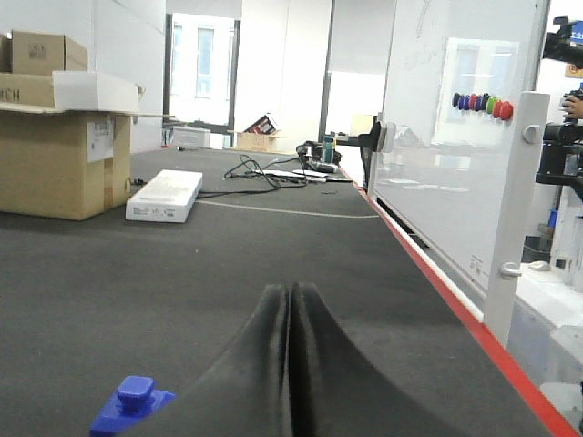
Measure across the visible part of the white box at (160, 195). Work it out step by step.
Actual size: about 15.0 cm
Edges: (134, 194), (194, 197)
Size in pixels = sqrt((194 - 134)^2 + (197 - 194)^2) = 60 px
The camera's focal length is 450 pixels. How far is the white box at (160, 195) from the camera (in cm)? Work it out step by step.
Depth = focal length * actual size / size in pixels = 450 * 15.0 / 60 = 112.5 cm
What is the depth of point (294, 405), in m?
0.088
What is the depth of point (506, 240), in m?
0.655
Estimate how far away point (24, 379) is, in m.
0.448
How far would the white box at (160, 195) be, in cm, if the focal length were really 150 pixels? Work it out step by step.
Depth = focal length * actual size / size in pixels = 150 * 15.0 / 60 = 37.5 cm
